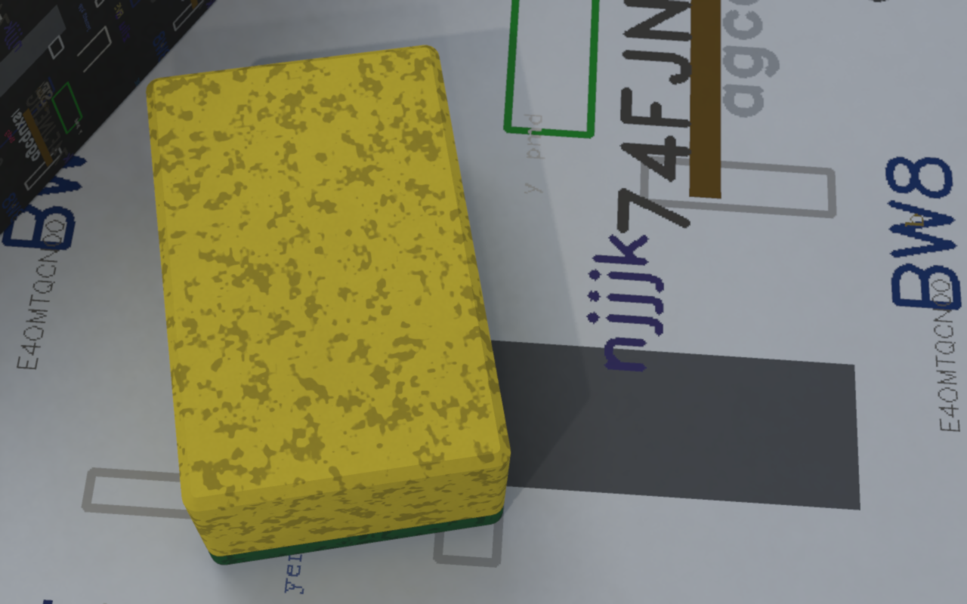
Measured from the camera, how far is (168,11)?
35.2 cm

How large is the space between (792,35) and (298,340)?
0.502ft

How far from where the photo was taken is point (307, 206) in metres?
0.302

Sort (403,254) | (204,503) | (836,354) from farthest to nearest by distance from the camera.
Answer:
(836,354) → (403,254) → (204,503)

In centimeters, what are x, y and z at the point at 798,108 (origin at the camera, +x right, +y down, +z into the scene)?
(7.4, -4.6, 36.2)

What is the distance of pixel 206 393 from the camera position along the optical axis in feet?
0.935

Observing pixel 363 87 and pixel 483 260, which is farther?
pixel 483 260

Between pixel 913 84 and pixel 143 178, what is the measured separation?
0.596ft

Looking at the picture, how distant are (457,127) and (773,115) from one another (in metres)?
0.074

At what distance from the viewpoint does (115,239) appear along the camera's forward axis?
343 mm

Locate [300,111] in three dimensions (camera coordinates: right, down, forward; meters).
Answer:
(-0.037, -0.038, 0.311)

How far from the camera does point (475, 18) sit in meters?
0.370

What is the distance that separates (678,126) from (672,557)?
103mm

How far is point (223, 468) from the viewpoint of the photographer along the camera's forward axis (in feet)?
0.916

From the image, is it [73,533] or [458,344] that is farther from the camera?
[73,533]

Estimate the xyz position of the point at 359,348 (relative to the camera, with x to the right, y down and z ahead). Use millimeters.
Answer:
(-23, 9, 290)

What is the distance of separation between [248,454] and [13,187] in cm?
9.7

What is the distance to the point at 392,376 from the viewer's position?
287mm

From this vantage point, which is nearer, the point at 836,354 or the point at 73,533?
the point at 73,533

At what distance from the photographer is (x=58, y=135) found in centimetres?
34.0

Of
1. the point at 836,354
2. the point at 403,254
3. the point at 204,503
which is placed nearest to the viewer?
the point at 204,503

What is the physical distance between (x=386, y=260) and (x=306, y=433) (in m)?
0.038

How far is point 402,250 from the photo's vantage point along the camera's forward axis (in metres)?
0.298
